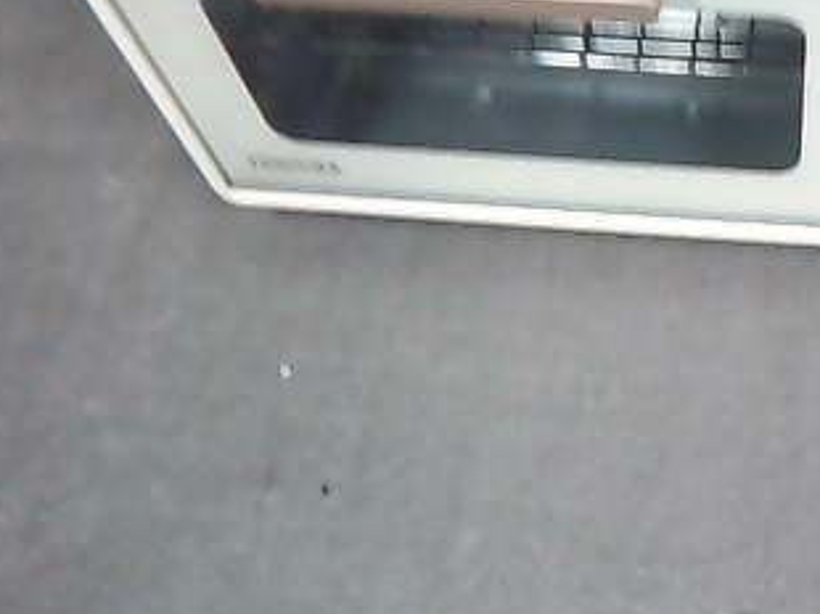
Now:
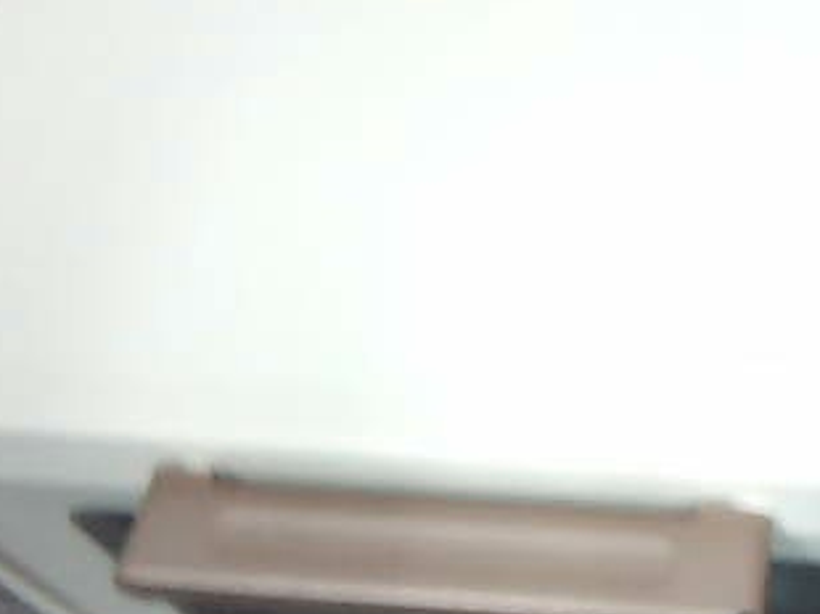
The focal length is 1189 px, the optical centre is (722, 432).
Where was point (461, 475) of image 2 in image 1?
out of view
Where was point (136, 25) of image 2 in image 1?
out of view
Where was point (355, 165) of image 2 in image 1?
out of view
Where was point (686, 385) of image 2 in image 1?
out of view
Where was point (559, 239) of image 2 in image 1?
out of view
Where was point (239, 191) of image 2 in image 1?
out of view
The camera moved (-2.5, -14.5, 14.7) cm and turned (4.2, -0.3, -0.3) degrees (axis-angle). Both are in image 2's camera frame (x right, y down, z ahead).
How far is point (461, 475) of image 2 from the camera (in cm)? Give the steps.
Same point in image 1: out of view, so can't triangulate
Depth ~ 24.3 cm
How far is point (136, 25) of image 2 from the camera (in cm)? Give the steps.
Same point in image 1: out of view, so can't triangulate
Depth ~ 29.8 cm
